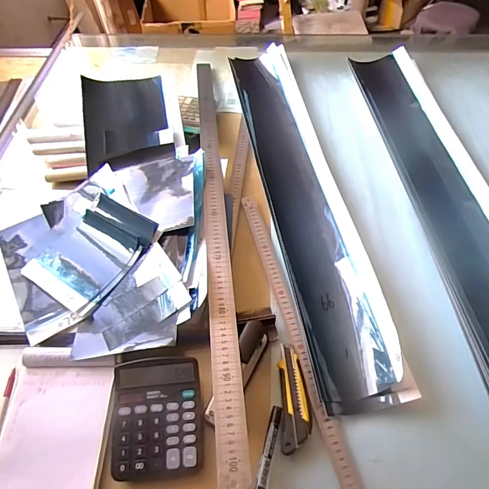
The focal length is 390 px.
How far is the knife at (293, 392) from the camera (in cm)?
55.3
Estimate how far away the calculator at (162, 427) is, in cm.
52.6
